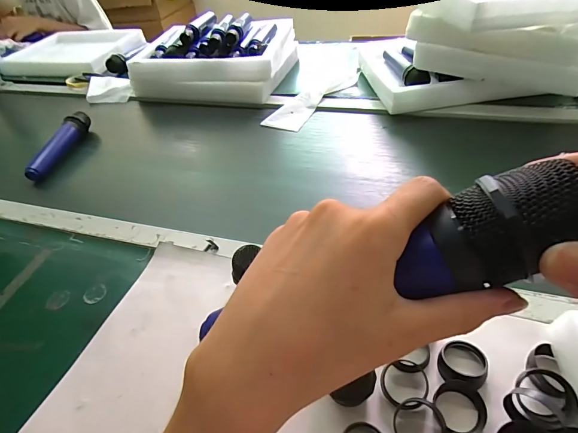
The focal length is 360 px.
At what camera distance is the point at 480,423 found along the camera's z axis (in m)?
0.311

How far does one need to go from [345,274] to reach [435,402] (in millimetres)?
271

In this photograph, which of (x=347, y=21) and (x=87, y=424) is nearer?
(x=87, y=424)

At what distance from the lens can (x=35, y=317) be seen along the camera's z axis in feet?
1.470

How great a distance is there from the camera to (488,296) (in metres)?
0.156

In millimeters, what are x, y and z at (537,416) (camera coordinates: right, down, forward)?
(214, 173, 309)

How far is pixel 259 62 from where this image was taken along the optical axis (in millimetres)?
784

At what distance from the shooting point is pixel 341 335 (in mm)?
135

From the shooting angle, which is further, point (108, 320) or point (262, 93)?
point (262, 93)

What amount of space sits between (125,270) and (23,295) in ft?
0.436

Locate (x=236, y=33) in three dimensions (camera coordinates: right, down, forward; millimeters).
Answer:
(-123, -423, 828)

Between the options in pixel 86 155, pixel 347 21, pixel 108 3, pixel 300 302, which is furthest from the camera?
pixel 347 21

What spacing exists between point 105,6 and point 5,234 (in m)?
2.085

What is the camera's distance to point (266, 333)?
138 mm

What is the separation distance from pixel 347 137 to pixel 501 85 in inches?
11.47

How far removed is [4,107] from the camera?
42.05 inches

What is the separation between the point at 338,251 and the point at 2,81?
51.98 inches

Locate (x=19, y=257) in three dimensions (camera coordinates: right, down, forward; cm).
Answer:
(-39.9, 6.1, 52.9)

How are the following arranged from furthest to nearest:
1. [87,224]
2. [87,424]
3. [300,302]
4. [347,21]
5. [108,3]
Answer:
[347,21]
[108,3]
[87,224]
[87,424]
[300,302]

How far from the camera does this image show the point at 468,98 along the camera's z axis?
0.691 metres

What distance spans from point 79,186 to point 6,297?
0.337m

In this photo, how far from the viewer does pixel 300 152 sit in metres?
0.742

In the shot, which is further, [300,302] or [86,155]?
[86,155]
